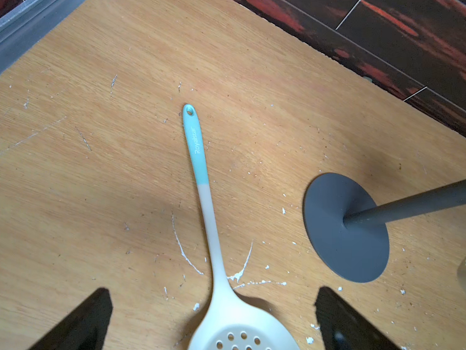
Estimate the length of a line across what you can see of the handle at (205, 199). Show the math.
Physical span ≈ 21.3 cm
Edges: (186, 104), (224, 294)
Span in pixels = √((224 - 186)² + (294 - 104)²) = 194 px
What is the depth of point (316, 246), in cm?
26.4
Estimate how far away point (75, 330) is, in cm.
7.1
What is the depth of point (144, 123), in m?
0.26
